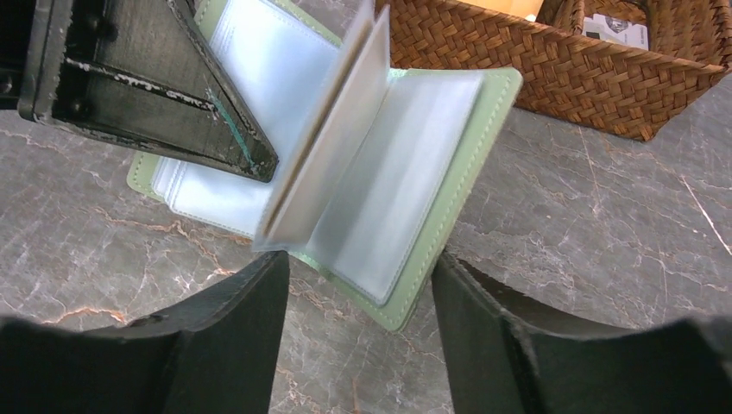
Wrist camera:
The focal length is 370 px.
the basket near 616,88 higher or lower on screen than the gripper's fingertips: higher
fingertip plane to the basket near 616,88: 6.5 in
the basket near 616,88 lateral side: right
